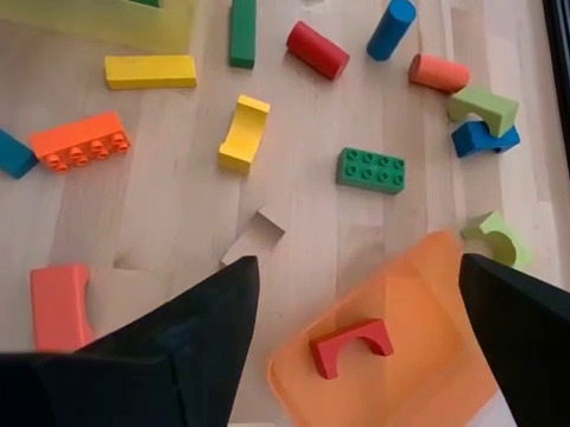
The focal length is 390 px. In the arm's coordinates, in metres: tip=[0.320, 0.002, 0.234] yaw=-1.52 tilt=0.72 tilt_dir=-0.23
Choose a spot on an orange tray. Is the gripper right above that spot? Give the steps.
Orange tray: pixel (425, 386)
Spot straight below the gripper: (268, 322)
Offset right in the image ~ 0.145 m
Offset up in the image ~ -0.053 m
Image right, in the arm's axes = (cos(yaw), sin(yaw)) = (cos(-1.52), sin(-1.52)) = (0.051, -0.999)
Image up, in the arm's axes = (-sin(yaw), cos(yaw)) = (0.999, 0.051)
Move = offset right * image right + offset up * image up = 0.145 * (0.051, -0.999) + (-0.053) * (0.999, 0.051) = (-0.046, -0.148) m
Goal = tip + move = (0.320, 0.002) + (-0.046, -0.148) = (0.274, -0.146) m
Length of the move = sqrt((-0.046)**2 + (-0.148)**2) = 0.155 m
Lined up (within 0.02 m)? 0.155 >= 0.02, so no
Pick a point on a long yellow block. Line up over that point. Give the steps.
Long yellow block: pixel (133, 71)
Spot straight below the gripper: (268, 322)
Offset right in the image ~ -0.134 m
Offset up in the image ~ 0.211 m
Image right, in the arm's axes = (cos(yaw), sin(yaw)) = (cos(-1.52), sin(-1.52)) = (0.051, -0.999)
Image up, in the arm's axes = (-sin(yaw), cos(yaw)) = (0.999, 0.051)
Move = offset right * image right + offset up * image up = -0.134 * (0.051, -0.999) + 0.211 * (0.999, 0.051) = (0.204, 0.145) m
Goal = tip + move = (0.320, 0.002) + (0.204, 0.145) = (0.524, 0.147) m
Length of the move = sqrt(0.204**2 + 0.145**2) = 0.250 m
Already lined up (within 0.02 m)? 0.250 >= 0.02, so no
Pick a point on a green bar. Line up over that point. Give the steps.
Green bar: pixel (246, 46)
Spot straight below the gripper: (268, 322)
Offset right in the image ~ -0.038 m
Offset up in the image ~ 0.258 m
Image right, in the arm's axes = (cos(yaw), sin(yaw)) = (cos(-1.52), sin(-1.52)) = (0.051, -0.999)
Image up, in the arm's axes = (-sin(yaw), cos(yaw)) = (0.999, 0.051)
Move = offset right * image right + offset up * image up = -0.038 * (0.051, -0.999) + 0.258 * (0.999, 0.051) = (0.256, 0.051) m
Goal = tip + move = (0.320, 0.002) + (0.256, 0.051) = (0.576, 0.053) m
Length of the move = sqrt(0.256**2 + 0.051**2) = 0.261 m
Already lined up (within 0.02 m)? 0.261 >= 0.02, so no
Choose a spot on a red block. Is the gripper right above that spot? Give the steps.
Red block: pixel (310, 46)
Spot straight below the gripper: (268, 322)
Offset right in the image ~ 0.023 m
Offset up in the image ~ 0.263 m
Image right, in the arm's axes = (cos(yaw), sin(yaw)) = (cos(-1.52), sin(-1.52)) = (0.051, -0.999)
Image up, in the arm's axes = (-sin(yaw), cos(yaw)) = (0.999, 0.051)
Move = offset right * image right + offset up * image up = 0.023 * (0.051, -0.999) + 0.263 * (0.999, 0.051) = (0.264, -0.010) m
Goal = tip + move = (0.320, 0.002) + (0.264, -0.010) = (0.584, -0.008) m
Length of the move = sqrt(0.264**2 + (-0.010)**2) = 0.264 m
Lined up (within 0.02 m)? 0.264 >= 0.02, so no
